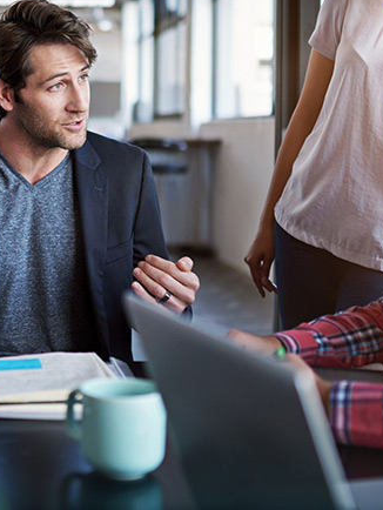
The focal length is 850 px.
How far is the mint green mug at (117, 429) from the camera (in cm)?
87.5
